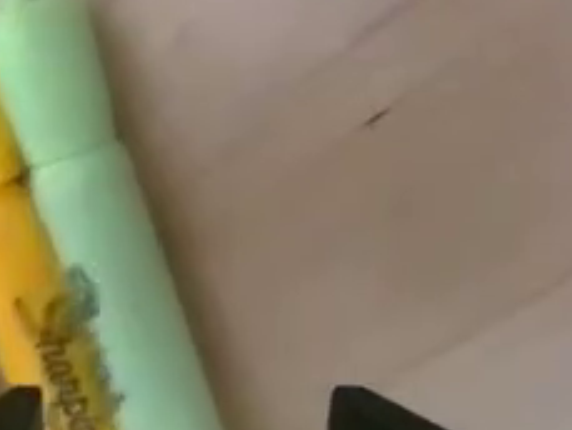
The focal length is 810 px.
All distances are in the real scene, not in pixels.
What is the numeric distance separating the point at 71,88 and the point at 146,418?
0.059 meters

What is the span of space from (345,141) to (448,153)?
0.016 meters

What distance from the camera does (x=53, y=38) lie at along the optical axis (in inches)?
5.11

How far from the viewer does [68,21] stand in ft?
0.431

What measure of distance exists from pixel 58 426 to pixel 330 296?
54 millimetres

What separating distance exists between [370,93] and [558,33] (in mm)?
27

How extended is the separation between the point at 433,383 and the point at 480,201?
0.033m

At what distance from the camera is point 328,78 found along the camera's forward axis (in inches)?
5.47

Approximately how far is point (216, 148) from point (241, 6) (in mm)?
24

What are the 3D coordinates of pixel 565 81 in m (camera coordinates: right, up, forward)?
(0.040, 0.019, 0.134)

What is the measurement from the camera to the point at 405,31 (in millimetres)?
135

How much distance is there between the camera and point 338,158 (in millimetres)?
142

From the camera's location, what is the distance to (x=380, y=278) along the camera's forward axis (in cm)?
14.7

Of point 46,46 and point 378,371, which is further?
point 378,371

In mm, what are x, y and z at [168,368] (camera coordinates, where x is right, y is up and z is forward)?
(-21, -27, 142)

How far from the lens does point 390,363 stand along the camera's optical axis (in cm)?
15.0

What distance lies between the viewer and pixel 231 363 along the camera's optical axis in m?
0.156

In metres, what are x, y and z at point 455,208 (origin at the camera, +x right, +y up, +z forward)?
(0.026, 0.001, 0.142)

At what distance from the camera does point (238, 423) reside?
158 mm
